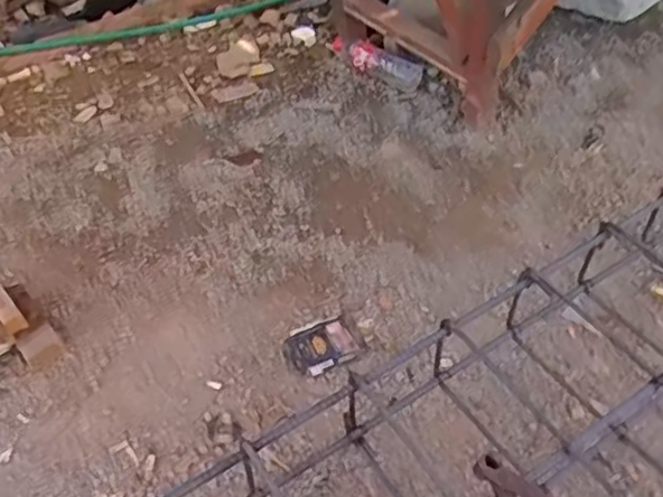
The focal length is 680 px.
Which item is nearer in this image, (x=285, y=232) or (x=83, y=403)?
(x=83, y=403)

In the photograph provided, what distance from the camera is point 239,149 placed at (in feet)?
4.677

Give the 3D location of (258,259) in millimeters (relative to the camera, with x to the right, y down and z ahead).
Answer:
(-132, 19, 1225)

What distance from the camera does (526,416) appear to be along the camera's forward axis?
38.45 inches

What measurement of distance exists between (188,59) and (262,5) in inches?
11.59

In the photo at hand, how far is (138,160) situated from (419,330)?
699 millimetres

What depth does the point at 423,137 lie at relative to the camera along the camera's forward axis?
1.427 m

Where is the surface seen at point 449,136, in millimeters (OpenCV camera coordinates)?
(244, -232, 1410)

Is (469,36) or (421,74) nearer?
(469,36)

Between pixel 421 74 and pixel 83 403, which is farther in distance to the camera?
pixel 421 74

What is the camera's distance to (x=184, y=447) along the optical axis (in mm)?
968

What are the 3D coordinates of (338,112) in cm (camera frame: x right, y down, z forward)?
(1.6, -29.4, 147.6)

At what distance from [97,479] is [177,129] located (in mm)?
792

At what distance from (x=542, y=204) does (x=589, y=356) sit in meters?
0.351

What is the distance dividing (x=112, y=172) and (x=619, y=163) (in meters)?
1.021

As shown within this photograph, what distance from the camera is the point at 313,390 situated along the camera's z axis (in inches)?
40.64

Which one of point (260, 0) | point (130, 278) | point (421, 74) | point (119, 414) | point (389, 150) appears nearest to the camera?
point (119, 414)

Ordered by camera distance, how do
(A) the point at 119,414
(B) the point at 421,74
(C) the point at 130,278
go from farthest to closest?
(B) the point at 421,74 → (C) the point at 130,278 → (A) the point at 119,414

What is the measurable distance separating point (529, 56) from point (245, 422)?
106.6cm

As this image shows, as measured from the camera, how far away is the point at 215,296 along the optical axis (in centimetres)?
116.4

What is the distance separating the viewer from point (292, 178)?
1.365 meters

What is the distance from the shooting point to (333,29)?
67.49 inches

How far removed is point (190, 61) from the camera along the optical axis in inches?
66.12
